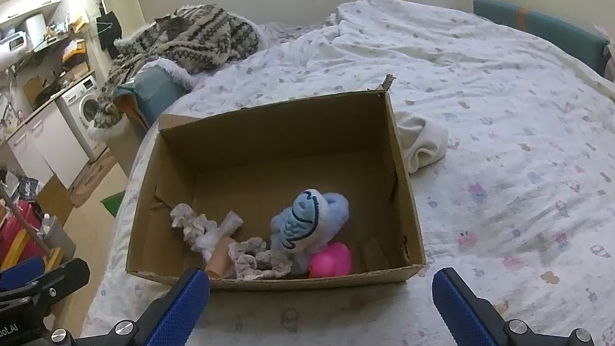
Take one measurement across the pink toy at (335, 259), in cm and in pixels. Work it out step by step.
Real size ≈ 4.5 cm
Edges: (309, 261), (352, 258)
Size in the image = √((352 − 309)² + (261 − 258)²) = 43 px
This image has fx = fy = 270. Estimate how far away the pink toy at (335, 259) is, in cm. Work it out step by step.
Depth = focal length × real size / size in the image = 270 × 4.5 / 43 = 28.3 cm
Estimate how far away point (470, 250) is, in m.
0.27
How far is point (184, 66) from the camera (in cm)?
67.5
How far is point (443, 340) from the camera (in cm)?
19.1
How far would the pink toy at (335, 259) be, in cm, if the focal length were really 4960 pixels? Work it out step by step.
Depth = focal length × real size / size in the image = 4960 × 4.5 / 43 = 519.1 cm
